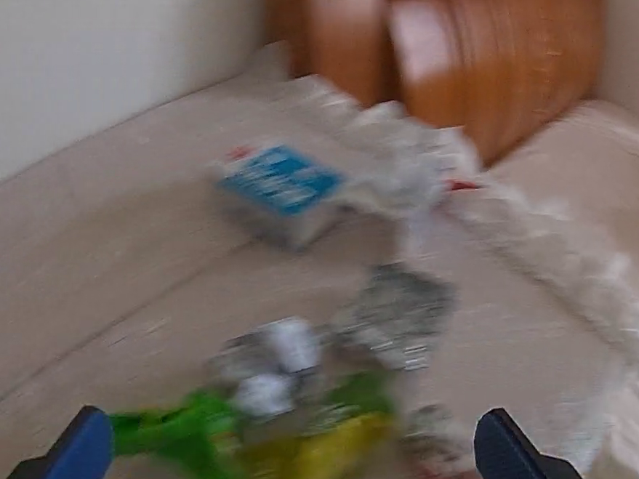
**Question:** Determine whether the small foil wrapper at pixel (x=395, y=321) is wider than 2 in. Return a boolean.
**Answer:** true

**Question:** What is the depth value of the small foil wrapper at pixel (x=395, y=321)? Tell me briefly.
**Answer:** Maybe 12.8 in.

